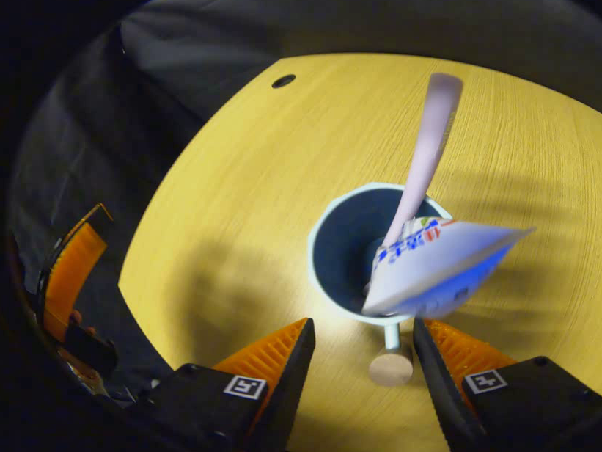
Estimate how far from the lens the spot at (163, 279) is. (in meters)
0.380 meters
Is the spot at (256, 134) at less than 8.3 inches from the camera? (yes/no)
no
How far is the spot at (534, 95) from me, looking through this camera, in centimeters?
18.4 centimeters
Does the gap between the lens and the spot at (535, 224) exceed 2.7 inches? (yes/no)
yes
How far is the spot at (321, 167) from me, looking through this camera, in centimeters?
30.1 centimeters
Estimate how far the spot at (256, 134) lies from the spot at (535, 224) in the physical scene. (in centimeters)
45.7 centimeters
